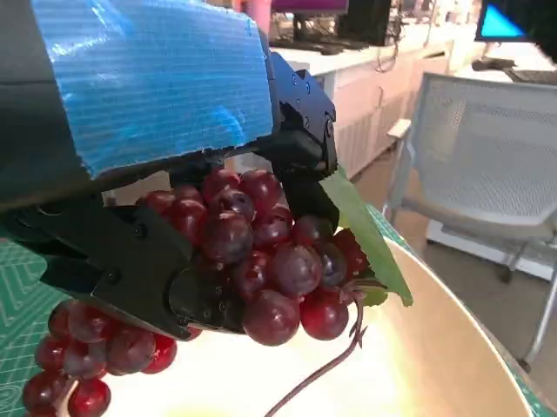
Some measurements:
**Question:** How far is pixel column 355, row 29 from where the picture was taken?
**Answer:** Roughly 1.810 m.

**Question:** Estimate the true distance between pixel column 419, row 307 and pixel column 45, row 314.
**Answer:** roughly 0.290 m

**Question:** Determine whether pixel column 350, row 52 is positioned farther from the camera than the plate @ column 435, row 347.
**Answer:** Yes.

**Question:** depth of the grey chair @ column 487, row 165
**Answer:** Looks like 0.900 m.

